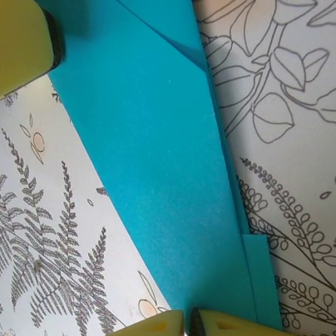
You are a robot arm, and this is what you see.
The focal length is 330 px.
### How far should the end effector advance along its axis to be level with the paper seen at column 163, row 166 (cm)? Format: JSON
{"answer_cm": 0.9}

